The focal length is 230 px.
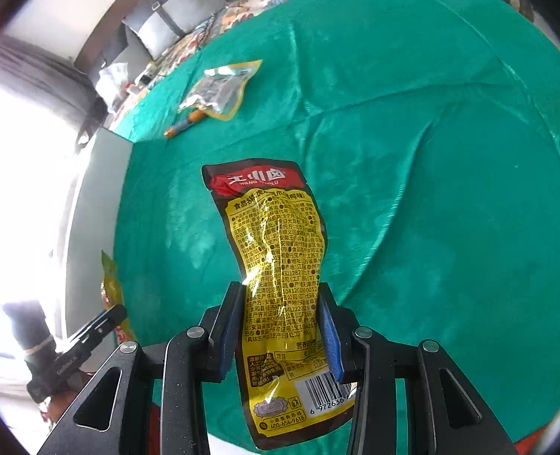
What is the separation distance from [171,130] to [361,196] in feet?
0.970

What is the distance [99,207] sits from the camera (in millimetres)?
341

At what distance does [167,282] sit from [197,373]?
0.203m

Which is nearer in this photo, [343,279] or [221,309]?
[221,309]

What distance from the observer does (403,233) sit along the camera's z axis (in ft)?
0.432

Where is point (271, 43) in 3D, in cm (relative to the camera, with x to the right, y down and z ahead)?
(-1.2, -27.3, 26.1)

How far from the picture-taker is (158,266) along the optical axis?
0.251 m

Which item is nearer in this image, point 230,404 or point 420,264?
point 420,264

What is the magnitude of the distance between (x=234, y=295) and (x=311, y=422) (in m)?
0.065

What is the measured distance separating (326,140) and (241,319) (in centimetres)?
14.8

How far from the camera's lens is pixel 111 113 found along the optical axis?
40.93 inches

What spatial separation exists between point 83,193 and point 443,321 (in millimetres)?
527

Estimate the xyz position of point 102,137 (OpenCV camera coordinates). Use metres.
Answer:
(-0.374, -0.192, 0.349)

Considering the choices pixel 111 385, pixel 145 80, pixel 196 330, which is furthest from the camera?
pixel 145 80

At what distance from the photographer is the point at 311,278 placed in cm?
10.3

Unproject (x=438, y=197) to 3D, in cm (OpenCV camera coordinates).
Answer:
(10.4, -2.0, 12.4)

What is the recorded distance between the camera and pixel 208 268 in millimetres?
206

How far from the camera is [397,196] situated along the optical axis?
139 mm

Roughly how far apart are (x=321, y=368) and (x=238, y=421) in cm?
14.8

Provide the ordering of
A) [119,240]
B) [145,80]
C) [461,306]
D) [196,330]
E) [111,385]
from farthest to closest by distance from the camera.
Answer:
[145,80] → [119,240] → [461,306] → [196,330] → [111,385]

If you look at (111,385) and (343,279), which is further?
(343,279)

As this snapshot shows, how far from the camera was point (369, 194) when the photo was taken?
149mm

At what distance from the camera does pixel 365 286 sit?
13.6cm
